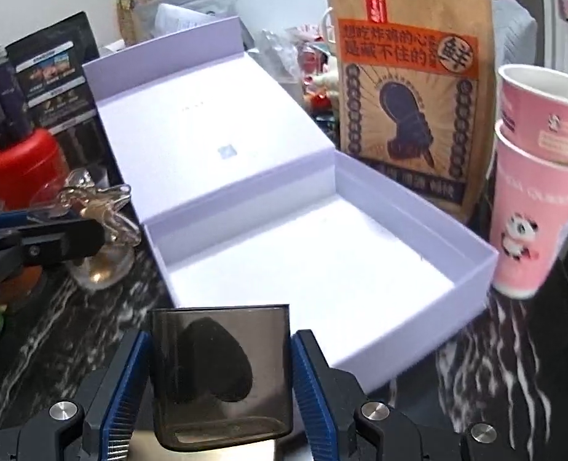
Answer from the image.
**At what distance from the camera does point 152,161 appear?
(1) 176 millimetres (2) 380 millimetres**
2

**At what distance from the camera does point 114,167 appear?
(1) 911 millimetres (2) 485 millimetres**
2

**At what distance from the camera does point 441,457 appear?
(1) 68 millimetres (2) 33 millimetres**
1

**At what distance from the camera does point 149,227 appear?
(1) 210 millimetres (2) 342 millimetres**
2

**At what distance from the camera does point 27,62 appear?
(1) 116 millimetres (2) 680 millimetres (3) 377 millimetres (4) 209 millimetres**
3

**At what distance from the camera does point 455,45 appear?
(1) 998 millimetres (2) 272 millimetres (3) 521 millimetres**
2

